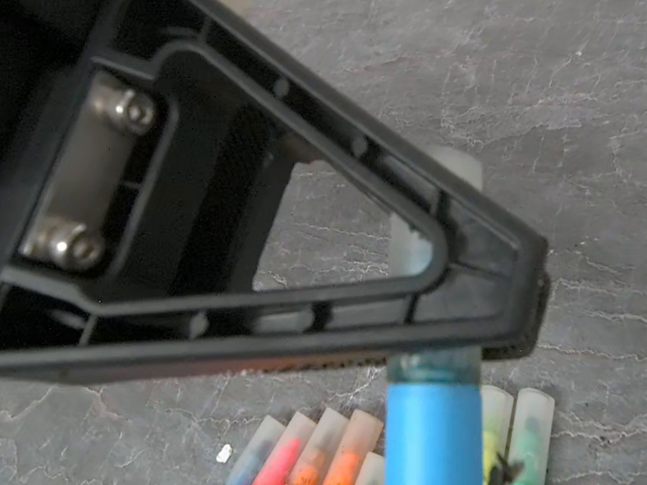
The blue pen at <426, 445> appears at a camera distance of 9 centimetres.
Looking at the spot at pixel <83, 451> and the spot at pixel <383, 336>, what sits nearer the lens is the spot at pixel <383, 336>.
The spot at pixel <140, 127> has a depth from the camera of 10 centimetres.
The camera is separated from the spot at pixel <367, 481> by 24 centimetres.
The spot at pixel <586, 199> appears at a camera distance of 27 centimetres.
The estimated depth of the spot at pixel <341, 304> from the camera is 9 centimetres.
